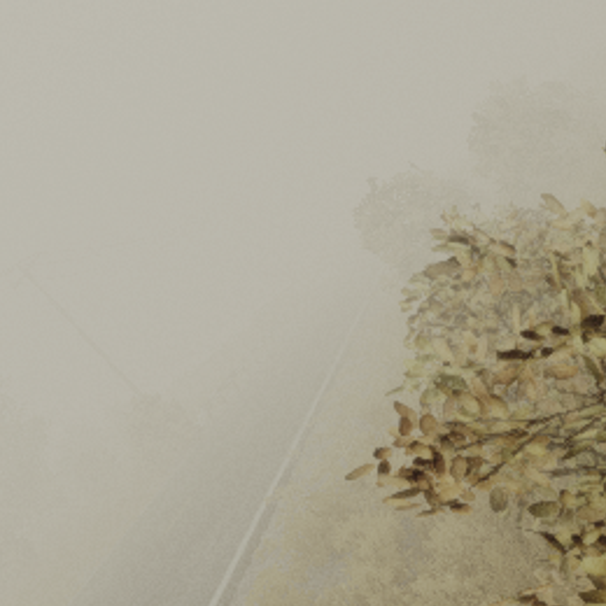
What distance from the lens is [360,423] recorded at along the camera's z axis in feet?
51.1

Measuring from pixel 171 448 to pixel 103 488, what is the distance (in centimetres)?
804

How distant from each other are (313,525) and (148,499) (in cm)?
1565

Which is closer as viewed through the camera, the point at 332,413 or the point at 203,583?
the point at 203,583

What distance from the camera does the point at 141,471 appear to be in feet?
105

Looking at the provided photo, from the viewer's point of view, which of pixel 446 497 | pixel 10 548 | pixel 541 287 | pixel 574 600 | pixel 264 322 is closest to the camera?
pixel 446 497

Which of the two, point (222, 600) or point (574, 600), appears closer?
point (574, 600)

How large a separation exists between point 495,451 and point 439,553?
4938mm

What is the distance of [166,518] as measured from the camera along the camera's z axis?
18762mm

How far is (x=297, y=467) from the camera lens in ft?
50.3

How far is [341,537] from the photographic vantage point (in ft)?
30.5

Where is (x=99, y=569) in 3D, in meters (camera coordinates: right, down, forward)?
(-5.49, 7.02, 19.46)

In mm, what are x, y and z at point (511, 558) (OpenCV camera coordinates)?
(1713, 2159, 6790)

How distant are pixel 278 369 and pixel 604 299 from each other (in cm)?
2664

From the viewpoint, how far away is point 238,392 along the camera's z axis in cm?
3290

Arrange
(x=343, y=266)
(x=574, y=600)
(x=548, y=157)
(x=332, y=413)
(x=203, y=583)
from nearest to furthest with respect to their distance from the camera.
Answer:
(x=574, y=600)
(x=203, y=583)
(x=332, y=413)
(x=548, y=157)
(x=343, y=266)

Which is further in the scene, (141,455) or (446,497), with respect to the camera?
(141,455)

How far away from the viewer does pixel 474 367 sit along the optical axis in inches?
148

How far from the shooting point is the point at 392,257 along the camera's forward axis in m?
22.4

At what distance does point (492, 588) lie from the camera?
22.4ft

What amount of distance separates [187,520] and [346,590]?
356 inches

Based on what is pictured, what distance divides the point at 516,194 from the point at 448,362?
20.7m
